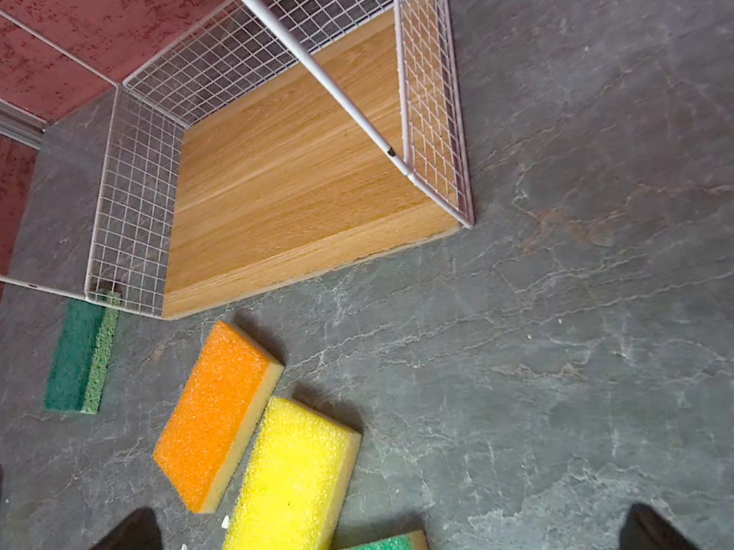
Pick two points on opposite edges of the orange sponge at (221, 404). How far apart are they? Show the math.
Actual span ≈ 12.2 cm
Edges: (179, 494), (252, 339)
Apparent span = √((252 - 179)² + (494 - 339)²) = 171 px
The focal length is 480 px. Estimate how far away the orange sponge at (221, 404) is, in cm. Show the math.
Depth = focal length × actual span / apparent span = 480 × 12.2 / 171 = 34.2 cm
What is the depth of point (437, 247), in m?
0.311
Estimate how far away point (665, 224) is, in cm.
24.2
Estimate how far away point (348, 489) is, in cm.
30.4
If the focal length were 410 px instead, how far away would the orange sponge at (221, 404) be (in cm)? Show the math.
Depth = focal length × actual span / apparent span = 410 × 12.2 / 171 = 29.3 cm
